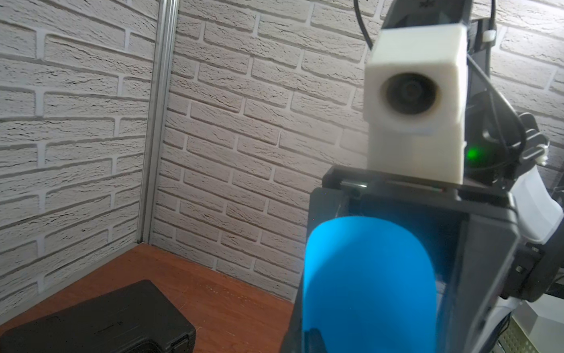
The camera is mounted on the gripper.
**Find the distance between the spot at (167, 194) and the camera. Give it in inches. A rough figure will do. Number only.**
34

**What's the straight distance from the spot at (59, 123) over to the black case at (91, 346) in inches? A rough figure will do. Number only.**
16

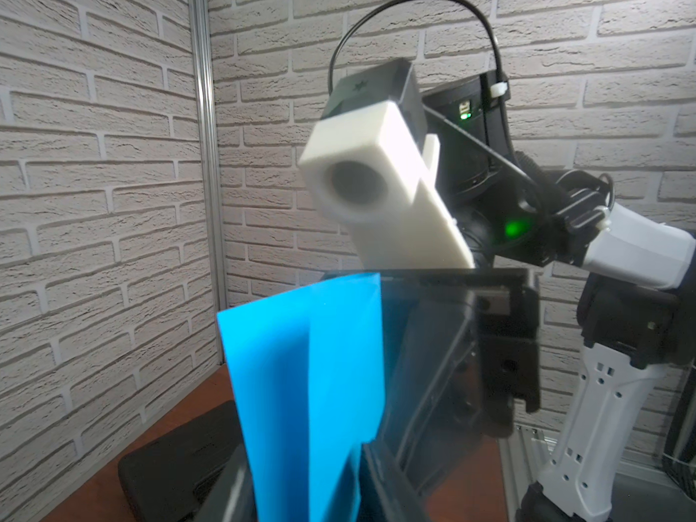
**Find the distance between the spot at (638, 271) and the camera. Give it in inches. A rough figure will do. Number only.**
13

**What's the straight distance from the spot at (309, 8) over to the black case at (172, 467) in inches? A rough figure will do. Number only.**
34

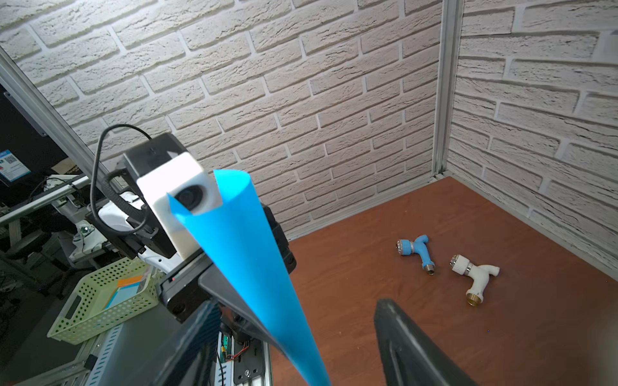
**Find the distance between the white tap at (475, 271) and the camera. Give it in inches. A rough figure will do. Number only.**
19

**What's the straight distance from the white tap at (475, 271) over to the blue tap at (417, 248) in inches? A rough figure will do. Number only.**
5

